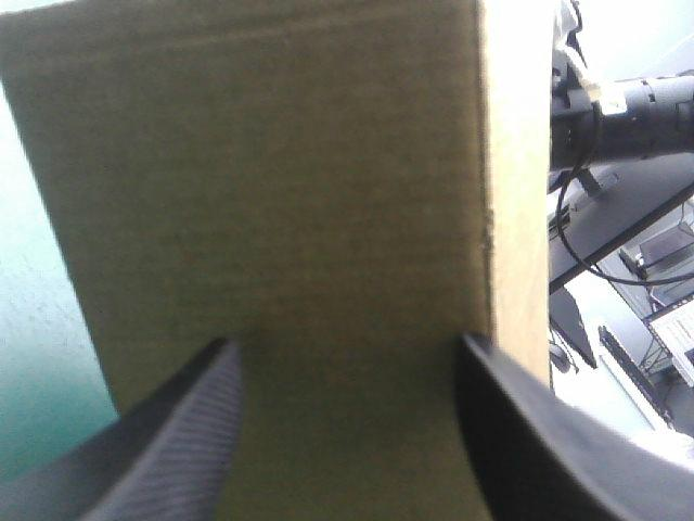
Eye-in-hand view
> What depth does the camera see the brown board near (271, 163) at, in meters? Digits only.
0.109
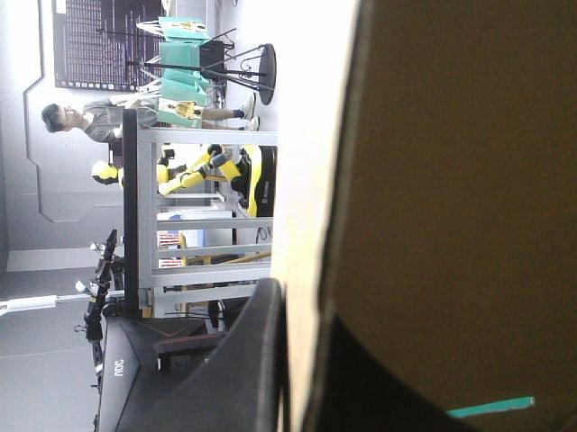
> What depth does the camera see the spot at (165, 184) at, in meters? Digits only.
3.908
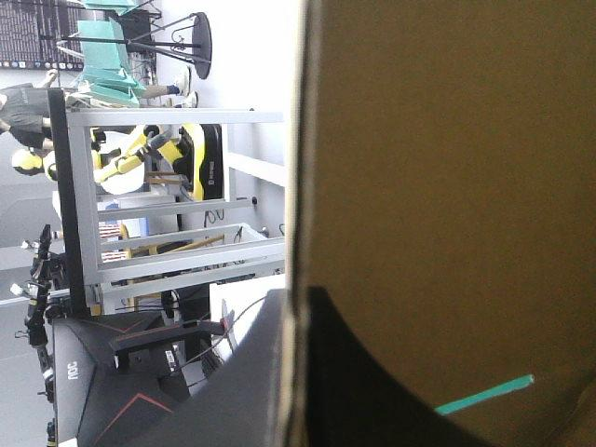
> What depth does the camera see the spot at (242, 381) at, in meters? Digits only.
0.075
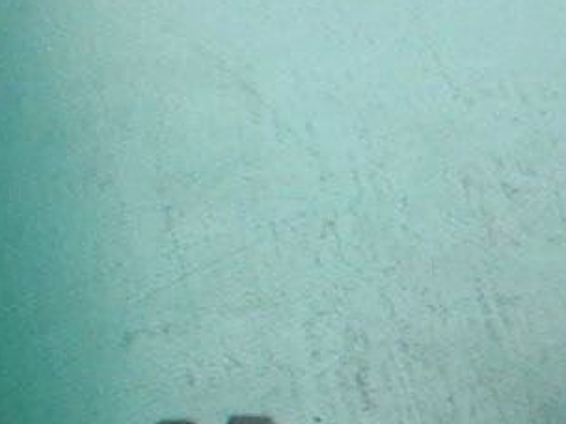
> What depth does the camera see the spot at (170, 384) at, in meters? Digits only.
0.406
